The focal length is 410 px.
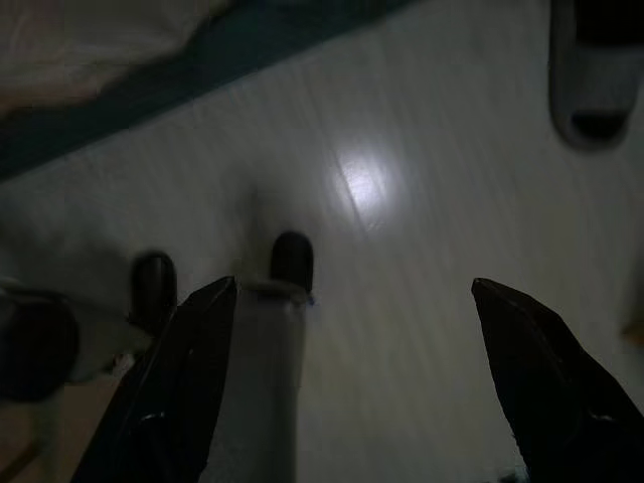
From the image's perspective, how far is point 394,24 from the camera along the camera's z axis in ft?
1.909

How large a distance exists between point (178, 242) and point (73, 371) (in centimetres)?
30.1

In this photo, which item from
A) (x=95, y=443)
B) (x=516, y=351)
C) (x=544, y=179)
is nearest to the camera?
(x=95, y=443)

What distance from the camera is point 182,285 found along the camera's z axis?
64.1cm

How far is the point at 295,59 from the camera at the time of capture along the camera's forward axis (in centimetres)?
60.0

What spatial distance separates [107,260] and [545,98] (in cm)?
69.8

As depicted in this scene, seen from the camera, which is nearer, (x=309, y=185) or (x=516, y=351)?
(x=516, y=351)

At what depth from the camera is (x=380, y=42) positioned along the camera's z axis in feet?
1.926

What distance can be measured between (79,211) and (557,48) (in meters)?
0.739

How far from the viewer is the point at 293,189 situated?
0.615 meters

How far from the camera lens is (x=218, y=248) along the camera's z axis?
632 mm

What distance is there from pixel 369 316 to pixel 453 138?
0.291 metres

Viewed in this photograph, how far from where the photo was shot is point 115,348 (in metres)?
0.413

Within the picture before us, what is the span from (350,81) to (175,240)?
356 mm

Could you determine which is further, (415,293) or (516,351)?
(415,293)

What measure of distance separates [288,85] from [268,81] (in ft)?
0.099

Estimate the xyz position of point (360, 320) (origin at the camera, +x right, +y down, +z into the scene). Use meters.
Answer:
(0.057, 0.130, 0.631)

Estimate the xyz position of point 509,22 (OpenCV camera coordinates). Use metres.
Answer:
(0.261, -0.298, 0.575)

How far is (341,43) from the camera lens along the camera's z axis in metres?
0.587

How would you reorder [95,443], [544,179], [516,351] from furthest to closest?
[544,179] > [516,351] > [95,443]

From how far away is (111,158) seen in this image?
2.054 ft

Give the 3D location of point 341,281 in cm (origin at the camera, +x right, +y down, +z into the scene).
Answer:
(2.8, 6.9, 62.7)
